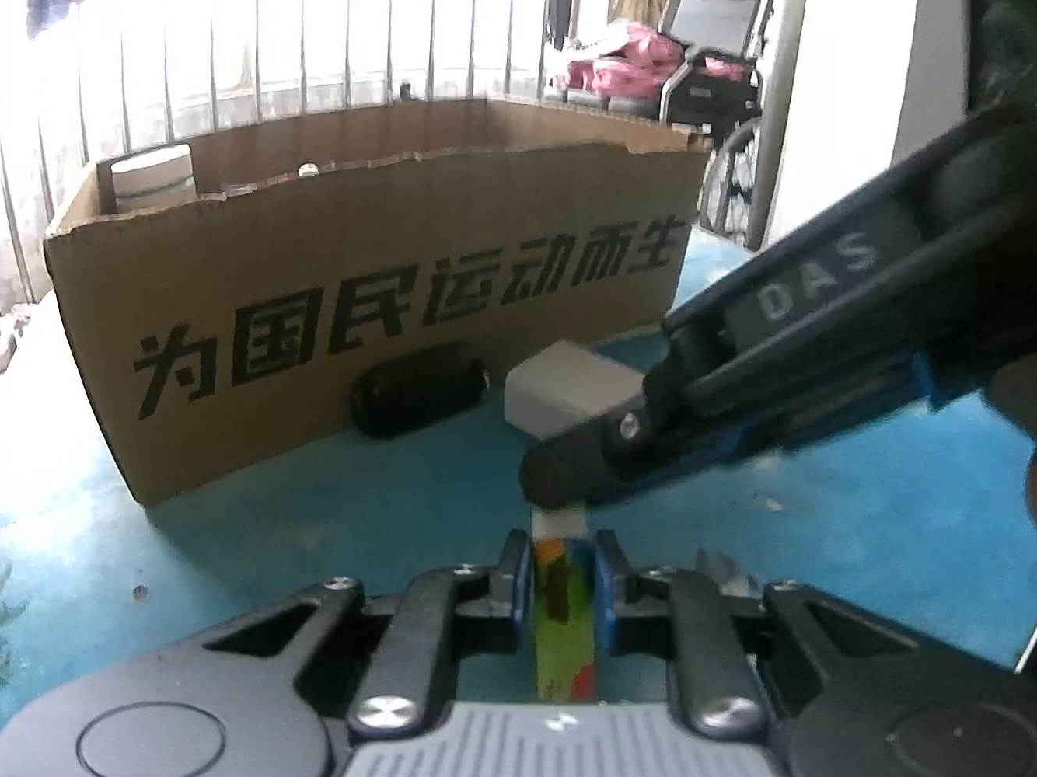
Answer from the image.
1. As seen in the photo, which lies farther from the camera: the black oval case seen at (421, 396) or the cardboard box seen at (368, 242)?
black oval case
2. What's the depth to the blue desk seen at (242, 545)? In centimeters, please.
18.5
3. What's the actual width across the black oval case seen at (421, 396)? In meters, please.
0.032
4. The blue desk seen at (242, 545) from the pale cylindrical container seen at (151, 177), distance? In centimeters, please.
22.8
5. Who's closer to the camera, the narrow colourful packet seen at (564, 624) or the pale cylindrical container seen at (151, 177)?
narrow colourful packet
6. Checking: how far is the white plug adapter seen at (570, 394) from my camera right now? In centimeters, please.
23.0
